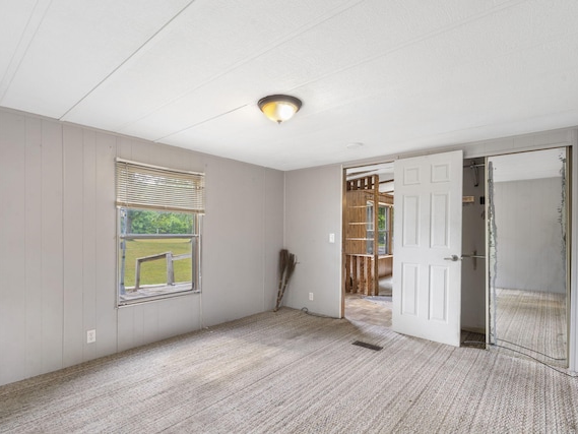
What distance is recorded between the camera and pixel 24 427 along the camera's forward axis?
6.51 feet

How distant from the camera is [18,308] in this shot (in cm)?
256

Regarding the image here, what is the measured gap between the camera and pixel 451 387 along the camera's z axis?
101 inches

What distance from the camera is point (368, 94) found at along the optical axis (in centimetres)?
225

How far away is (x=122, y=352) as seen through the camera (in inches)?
125

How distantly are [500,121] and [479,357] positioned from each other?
7.51 ft

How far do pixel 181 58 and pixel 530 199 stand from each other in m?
3.56

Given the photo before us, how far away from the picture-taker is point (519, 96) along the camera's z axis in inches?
89.6

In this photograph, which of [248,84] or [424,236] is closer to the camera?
[248,84]

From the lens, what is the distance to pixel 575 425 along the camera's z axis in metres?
2.09

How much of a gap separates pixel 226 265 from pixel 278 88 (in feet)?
8.89

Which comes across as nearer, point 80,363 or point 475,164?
point 80,363

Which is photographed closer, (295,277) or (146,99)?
(146,99)

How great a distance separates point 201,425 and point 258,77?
7.50 feet

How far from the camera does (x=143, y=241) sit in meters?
3.43

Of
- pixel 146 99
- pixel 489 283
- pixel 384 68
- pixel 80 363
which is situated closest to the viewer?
pixel 384 68

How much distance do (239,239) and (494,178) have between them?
126 inches

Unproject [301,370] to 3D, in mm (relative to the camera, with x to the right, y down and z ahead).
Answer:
(108, 1393, 2844)

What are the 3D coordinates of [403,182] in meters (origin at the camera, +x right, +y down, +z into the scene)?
(1.41, -0.42, 3.87)

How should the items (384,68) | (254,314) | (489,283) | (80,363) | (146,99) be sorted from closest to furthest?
(384,68)
(146,99)
(80,363)
(489,283)
(254,314)

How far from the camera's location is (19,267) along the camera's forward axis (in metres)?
2.57

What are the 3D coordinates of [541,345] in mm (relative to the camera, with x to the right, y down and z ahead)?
(2541, 1289, 3198)

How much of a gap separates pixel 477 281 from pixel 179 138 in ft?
13.0
